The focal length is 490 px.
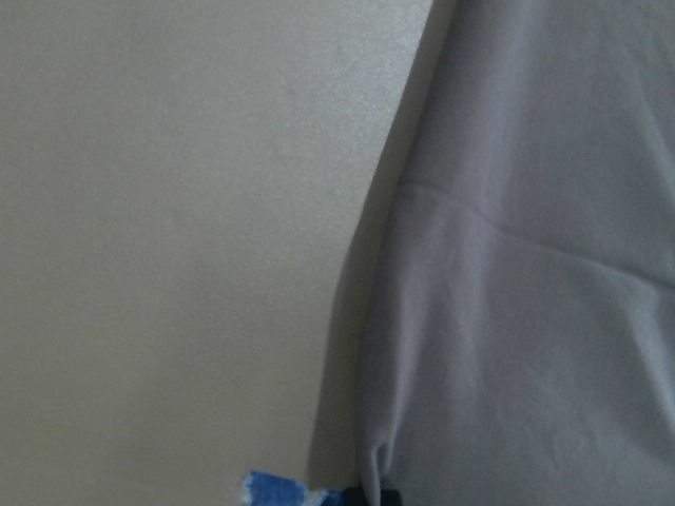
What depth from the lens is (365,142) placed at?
0.163m

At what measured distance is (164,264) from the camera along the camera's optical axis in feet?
0.440

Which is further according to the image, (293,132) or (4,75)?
(293,132)

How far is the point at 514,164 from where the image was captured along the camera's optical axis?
0.203 meters

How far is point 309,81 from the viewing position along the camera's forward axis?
0.155 m

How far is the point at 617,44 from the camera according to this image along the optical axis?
229 millimetres

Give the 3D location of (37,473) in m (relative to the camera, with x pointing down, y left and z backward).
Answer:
(0.054, 0.074, -0.120)

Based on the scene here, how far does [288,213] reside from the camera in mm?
150

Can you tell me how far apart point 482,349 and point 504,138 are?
85mm

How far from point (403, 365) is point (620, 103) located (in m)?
0.167

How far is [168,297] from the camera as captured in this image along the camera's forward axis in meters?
0.134

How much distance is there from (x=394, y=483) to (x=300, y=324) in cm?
6.8

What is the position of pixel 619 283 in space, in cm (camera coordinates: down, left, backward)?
(1.2, -12.8, -22.2)

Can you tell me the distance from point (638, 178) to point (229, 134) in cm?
19.4

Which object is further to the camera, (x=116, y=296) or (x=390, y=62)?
(x=390, y=62)

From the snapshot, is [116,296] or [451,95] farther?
[451,95]

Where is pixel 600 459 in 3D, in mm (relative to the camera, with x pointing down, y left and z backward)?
(90, -116, -215)

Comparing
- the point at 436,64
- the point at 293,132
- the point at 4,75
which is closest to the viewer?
the point at 4,75

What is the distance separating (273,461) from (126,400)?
0.154 ft

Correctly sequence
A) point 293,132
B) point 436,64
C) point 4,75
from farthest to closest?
point 436,64
point 293,132
point 4,75

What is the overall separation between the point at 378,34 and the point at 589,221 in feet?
0.411

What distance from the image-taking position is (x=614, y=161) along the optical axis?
0.742 ft

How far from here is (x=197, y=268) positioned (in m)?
0.138
